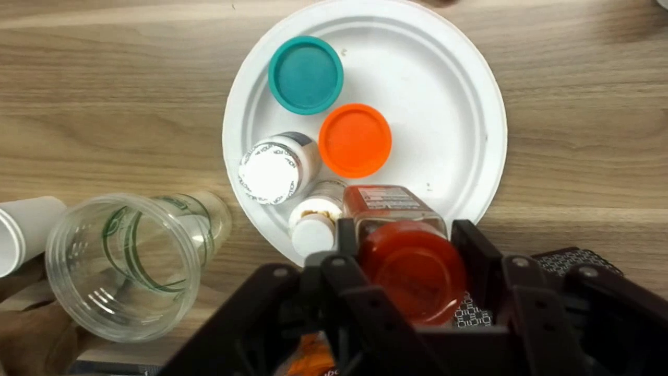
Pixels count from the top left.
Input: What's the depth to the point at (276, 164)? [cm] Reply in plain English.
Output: Measured from the camera, the point at (276, 164) is 23.9 cm away.
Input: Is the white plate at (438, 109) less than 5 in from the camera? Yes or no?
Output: no
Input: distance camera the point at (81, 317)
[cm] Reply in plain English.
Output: The distance between the lens and the point at (81, 317) is 24.3 cm.
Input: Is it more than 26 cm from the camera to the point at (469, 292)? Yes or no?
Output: no
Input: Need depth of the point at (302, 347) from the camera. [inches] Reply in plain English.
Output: The point at (302, 347) is at a depth of 12.7 in.
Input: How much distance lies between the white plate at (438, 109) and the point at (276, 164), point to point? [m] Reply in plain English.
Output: The straight-line distance between the white plate at (438, 109) and the point at (276, 164) is 0.141 m.
